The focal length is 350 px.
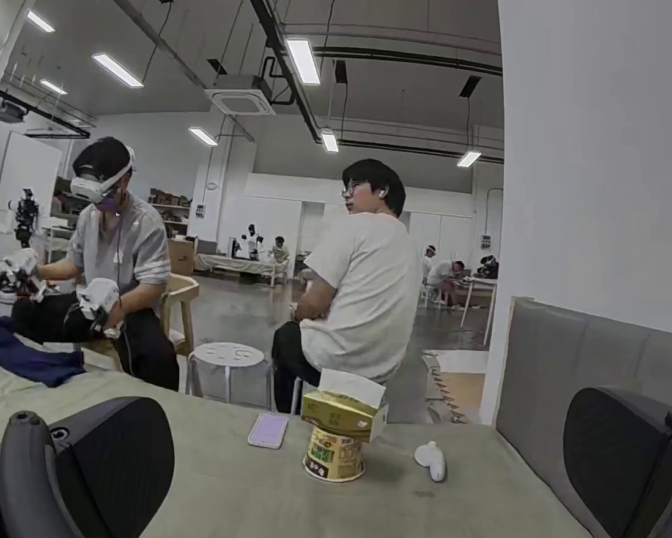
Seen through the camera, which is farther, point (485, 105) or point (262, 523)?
point (485, 105)

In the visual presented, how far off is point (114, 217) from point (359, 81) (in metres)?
8.26

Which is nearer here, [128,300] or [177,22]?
[128,300]

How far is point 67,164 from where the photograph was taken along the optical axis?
30.736 feet

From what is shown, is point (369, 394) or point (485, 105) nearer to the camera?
point (369, 394)

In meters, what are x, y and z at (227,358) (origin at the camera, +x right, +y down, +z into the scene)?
(-0.449, 0.373, 1.378)

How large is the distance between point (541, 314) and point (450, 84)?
331.97 inches

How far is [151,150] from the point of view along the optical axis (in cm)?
961.8

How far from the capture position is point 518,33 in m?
1.07

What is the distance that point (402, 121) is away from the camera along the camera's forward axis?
9.77 meters

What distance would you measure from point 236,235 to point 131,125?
5.40 meters

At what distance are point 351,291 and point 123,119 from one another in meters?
12.21

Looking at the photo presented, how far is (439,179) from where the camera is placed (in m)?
9.22

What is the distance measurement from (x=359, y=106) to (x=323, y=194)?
279.5 centimetres

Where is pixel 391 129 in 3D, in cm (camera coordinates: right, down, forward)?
(162.6, -412.7, 967.1)

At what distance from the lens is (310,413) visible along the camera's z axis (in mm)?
678

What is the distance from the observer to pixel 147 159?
9.63m

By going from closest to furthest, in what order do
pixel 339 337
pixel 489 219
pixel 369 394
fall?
pixel 369 394 < pixel 339 337 < pixel 489 219

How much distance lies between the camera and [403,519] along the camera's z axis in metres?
0.52

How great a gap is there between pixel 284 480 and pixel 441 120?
10.49 m

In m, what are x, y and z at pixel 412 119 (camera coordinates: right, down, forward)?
(2.249, -4.442, 9.525)

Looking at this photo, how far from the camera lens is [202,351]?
140.6 cm

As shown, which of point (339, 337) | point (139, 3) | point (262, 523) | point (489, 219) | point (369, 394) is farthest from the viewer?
point (489, 219)
